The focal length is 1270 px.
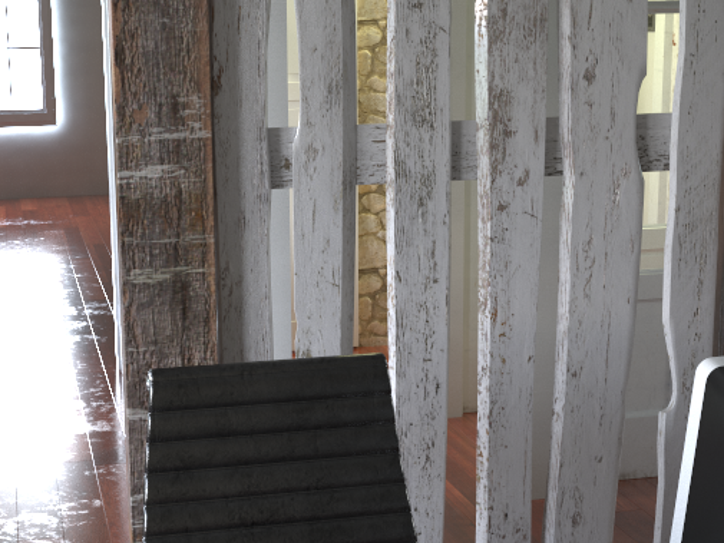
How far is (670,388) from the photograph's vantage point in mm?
4539

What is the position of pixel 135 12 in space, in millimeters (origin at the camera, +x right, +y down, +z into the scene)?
(-409, -470, 2266)

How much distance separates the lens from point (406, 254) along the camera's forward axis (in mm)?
2543

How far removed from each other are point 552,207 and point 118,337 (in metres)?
2.48

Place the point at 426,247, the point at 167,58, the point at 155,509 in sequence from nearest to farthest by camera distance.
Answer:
the point at 155,509
the point at 167,58
the point at 426,247

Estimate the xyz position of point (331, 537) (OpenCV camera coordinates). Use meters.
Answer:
(-0.05, 0.45, 2.18)

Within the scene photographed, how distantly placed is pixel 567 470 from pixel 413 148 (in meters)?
0.77

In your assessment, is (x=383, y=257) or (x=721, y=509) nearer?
(x=721, y=509)

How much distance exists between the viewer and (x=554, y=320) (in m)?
4.24

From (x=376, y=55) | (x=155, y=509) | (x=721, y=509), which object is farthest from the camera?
(x=376, y=55)

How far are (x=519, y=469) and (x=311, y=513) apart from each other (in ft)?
2.20

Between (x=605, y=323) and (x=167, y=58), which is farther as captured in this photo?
(x=605, y=323)

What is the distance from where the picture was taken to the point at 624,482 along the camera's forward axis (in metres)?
4.52

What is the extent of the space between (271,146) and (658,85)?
456 centimetres

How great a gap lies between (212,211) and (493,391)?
28.1 inches

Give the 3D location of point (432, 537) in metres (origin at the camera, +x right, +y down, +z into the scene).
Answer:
(0.14, 0.56, 2.68)

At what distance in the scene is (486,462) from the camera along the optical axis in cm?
268

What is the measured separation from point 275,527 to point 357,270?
4078 millimetres

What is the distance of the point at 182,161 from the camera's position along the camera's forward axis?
234cm

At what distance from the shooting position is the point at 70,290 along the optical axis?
7.66 metres

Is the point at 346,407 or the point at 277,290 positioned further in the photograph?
the point at 277,290

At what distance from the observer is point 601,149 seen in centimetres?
262

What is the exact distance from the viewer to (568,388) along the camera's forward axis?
270 cm
